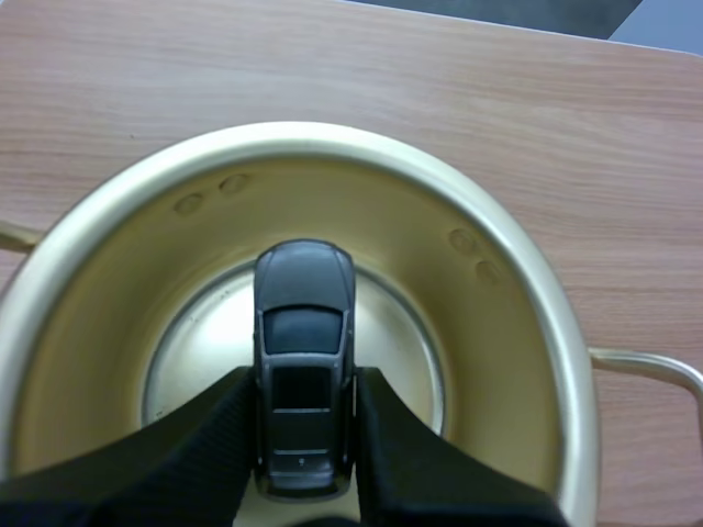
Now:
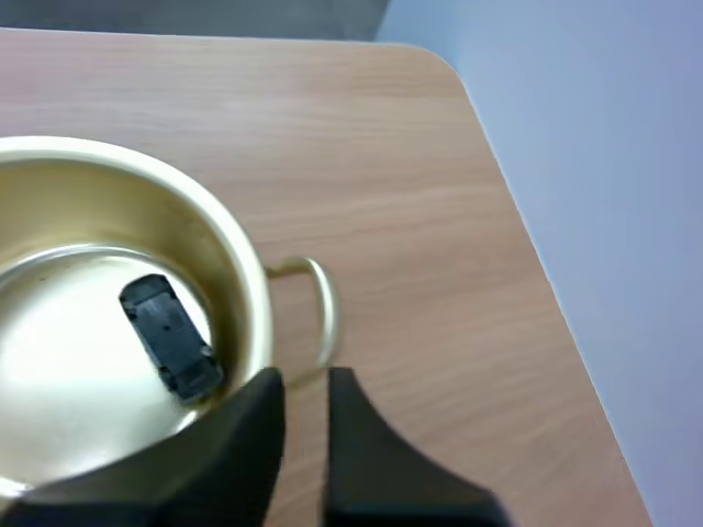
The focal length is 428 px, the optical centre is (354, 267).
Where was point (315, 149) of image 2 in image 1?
[577, 178]
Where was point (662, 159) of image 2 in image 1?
out of view
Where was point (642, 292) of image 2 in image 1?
out of view
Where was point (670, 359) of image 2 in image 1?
out of view
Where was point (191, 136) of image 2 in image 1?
[441, 139]
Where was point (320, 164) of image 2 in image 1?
[580, 197]
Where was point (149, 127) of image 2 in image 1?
[398, 121]
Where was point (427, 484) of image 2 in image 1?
on the gripper
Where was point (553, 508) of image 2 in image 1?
out of view
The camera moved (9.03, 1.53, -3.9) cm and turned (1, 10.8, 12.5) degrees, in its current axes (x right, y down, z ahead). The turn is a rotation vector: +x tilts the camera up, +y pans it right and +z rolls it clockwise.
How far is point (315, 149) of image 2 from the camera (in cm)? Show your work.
In image 1: (577, 178)
Lens distortion: small
Without the rotation = (577, 178) rotated by (-1, -10.8, -12.5) degrees = (461, 157)
Parallax in x = 461 − 315 = 146 px
Pixels from centre = 461 − 354 = 107 px
Depth = (focal length × move right − pixels from centre × move ahead) / parallax = (428 × 9.03 − 107 × (-3.9)) / 146 = (3864.84 − (-417.3)) / 146 = 4282.14 / 146 = 29.3 cm
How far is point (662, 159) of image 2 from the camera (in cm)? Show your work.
In image 1: out of view, so can't triangulate
Depth ≈ 22.6 cm
